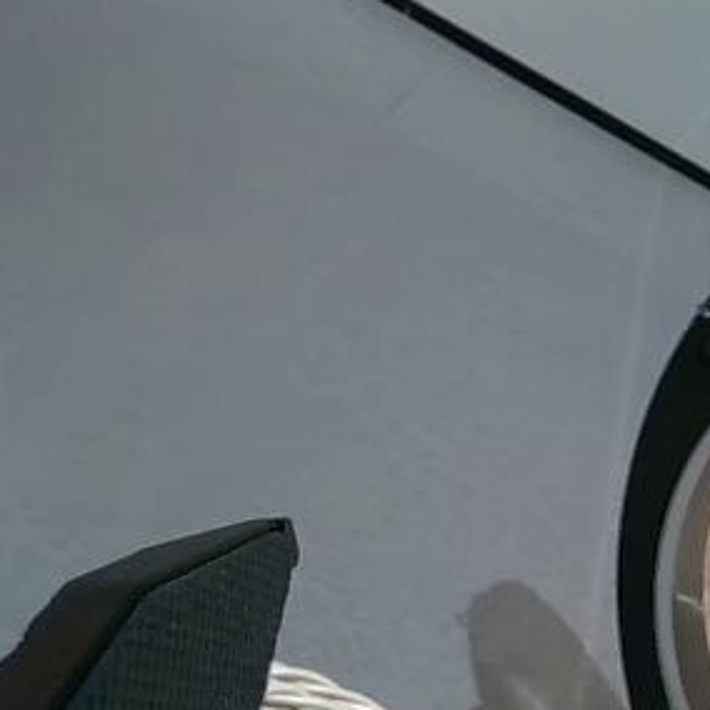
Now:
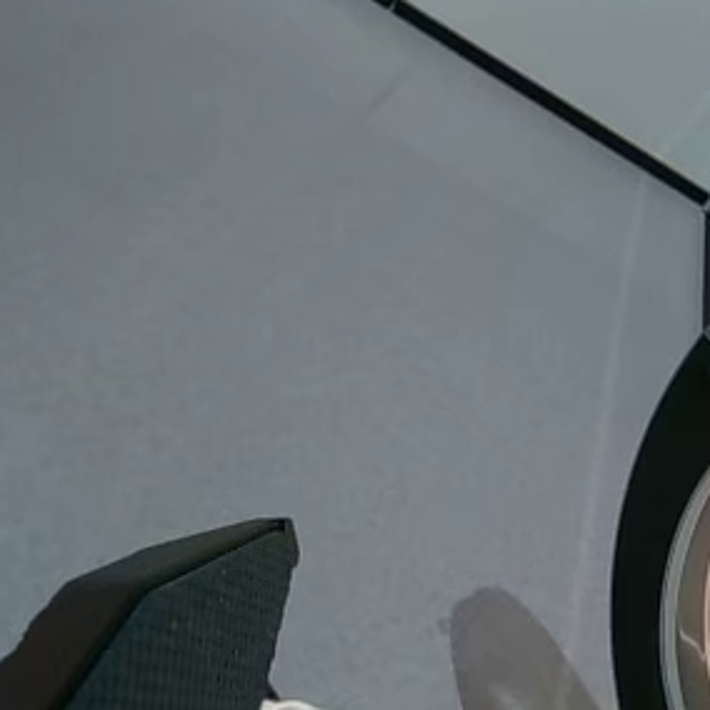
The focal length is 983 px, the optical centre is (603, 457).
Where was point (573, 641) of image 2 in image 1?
[593, 633]
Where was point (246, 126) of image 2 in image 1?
[260, 131]
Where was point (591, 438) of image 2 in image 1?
[610, 431]
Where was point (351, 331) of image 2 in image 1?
[366, 330]
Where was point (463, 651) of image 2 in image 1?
[481, 644]
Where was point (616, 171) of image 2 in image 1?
[633, 165]
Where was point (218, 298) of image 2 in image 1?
[233, 301]
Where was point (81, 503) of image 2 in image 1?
[97, 505]
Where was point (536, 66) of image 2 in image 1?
[550, 63]
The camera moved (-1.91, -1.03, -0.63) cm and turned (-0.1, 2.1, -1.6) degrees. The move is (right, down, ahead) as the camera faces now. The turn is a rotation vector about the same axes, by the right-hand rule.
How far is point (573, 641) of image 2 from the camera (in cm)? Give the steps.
Same point in image 1: (593, 633)
Lens distortion: small
Without the rotation = (593, 633) rotated by (0.1, -2.1, 1.6) degrees = (552, 631)
Parallax in x = 552 - 573 = -21 px
Pixels from centre = 552 - 603 = -51 px
Depth = (focal length * move right - pixels from centre * move ahead) / parallax = (983 * (-1.91) - (-51) * (-0.63)) / (-21) = (-1877.53 - 32.13) / (-21) = -1909.66 / (-21) = 90.9 cm
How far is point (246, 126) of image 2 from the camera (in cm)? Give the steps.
Same point in image 1: (260, 131)
Lens distortion: small
Without the rotation = (260, 131) rotated by (0.1, -2.1, 1.6) degrees = (228, 115)
Parallax in x = 228 - 246 = -18 px
Pixels from centre = 228 - 603 = -375 px
Depth = (focal length * move right - pixels from centre * move ahead) / parallax = (983 * (-1.91) - (-375) * (-0.63)) / (-18) = (-1877.53 - 236.25) / (-18) = -2113.78 / (-18) = 117.4 cm
